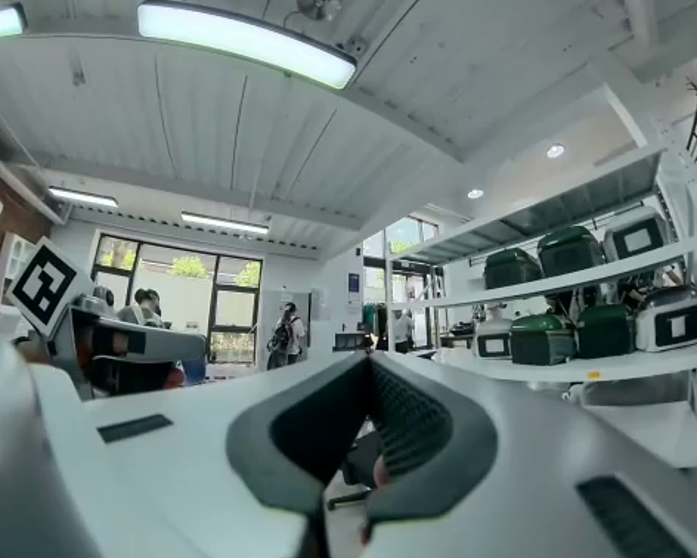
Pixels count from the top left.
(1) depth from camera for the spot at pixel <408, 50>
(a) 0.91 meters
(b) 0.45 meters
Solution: (a)
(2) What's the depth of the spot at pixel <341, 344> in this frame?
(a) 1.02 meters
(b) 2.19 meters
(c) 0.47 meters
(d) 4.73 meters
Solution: (d)
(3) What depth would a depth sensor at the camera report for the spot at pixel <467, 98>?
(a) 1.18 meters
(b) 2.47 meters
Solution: (a)
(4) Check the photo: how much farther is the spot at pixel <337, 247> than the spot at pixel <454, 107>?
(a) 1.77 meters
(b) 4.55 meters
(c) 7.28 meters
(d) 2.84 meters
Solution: (d)
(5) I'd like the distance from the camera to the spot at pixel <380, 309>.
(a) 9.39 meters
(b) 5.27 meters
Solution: (b)
